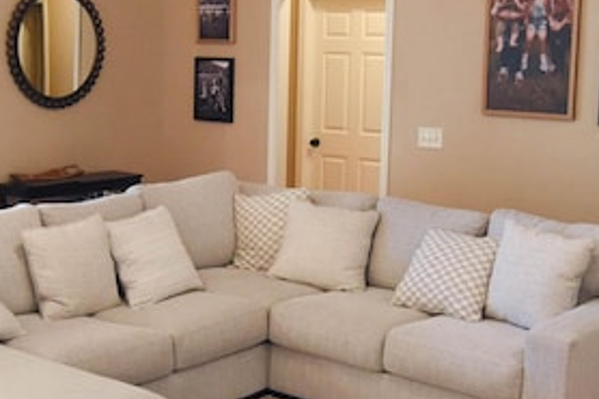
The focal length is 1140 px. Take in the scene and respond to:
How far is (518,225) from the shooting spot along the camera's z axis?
5.04 meters

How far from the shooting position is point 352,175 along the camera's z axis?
26.1 feet

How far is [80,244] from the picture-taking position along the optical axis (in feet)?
16.2

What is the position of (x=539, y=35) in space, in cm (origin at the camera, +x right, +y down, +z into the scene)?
(129, -88, 623)

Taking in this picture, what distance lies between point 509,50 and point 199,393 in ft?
8.80

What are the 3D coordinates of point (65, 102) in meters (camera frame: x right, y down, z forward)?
(-1.47, -0.61, 7.13)

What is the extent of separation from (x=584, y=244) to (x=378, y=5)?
342 centimetres

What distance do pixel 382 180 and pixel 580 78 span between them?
1.35 meters

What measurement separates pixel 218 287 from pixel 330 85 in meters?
2.92

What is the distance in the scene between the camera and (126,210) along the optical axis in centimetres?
542

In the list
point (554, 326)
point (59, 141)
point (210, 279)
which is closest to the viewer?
point (554, 326)

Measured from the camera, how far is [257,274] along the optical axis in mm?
5698

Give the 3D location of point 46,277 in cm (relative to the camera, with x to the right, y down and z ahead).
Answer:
(-108, 33, 479)

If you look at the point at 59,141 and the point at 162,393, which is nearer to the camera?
the point at 162,393

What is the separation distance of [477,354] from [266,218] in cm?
163

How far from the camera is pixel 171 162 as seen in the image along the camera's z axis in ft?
25.8

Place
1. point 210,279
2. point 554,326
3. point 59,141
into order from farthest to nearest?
point 59,141 → point 210,279 → point 554,326

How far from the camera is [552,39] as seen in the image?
619cm

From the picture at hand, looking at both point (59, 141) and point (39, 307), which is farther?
point (59, 141)

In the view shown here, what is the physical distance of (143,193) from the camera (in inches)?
220

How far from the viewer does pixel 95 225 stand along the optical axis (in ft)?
16.7

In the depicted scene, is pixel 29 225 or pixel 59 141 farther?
pixel 59 141

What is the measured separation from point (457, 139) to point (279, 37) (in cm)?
147
